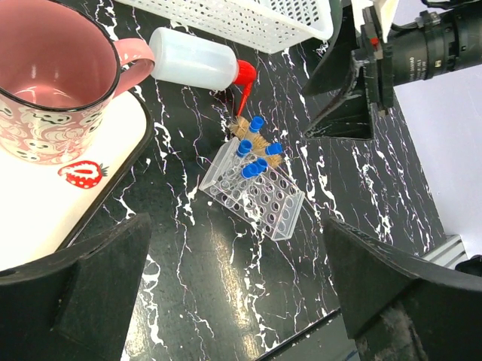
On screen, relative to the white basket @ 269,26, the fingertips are lower.
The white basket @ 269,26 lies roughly 35.5 cm from the fingertips.
